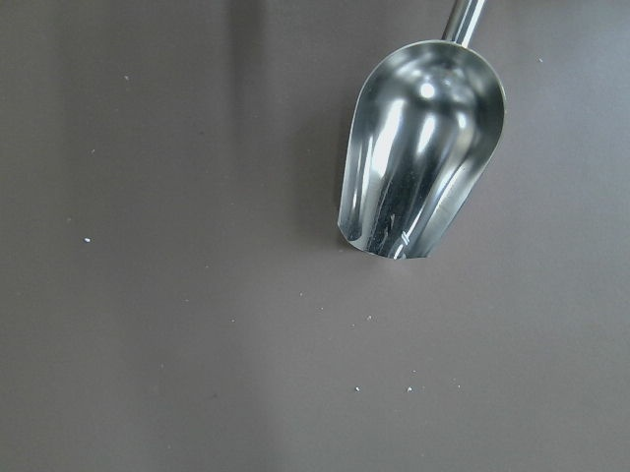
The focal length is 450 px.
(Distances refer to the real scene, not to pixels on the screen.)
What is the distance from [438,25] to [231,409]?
0.321 metres

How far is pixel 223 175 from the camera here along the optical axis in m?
0.329

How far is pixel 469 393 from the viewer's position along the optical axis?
0.348m

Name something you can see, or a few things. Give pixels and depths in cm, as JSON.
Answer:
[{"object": "metal scoop", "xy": [418, 147], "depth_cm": 31.4}]

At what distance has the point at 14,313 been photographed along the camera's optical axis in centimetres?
32.9

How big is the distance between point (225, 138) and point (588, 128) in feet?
0.882

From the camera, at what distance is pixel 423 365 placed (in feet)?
1.132

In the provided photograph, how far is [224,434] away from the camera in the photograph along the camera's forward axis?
1.119 ft

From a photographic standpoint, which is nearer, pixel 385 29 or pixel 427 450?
pixel 385 29

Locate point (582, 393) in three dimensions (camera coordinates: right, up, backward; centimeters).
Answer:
(20.7, -12.4, -35.2)

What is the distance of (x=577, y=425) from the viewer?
1.161ft

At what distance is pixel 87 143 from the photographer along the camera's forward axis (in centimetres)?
32.4

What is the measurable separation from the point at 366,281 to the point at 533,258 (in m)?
0.127

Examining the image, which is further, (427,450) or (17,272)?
(427,450)

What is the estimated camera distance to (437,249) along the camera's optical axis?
340 mm

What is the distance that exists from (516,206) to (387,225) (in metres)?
0.101

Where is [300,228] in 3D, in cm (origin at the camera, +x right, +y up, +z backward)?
(-1.1, 0.4, -33.5)
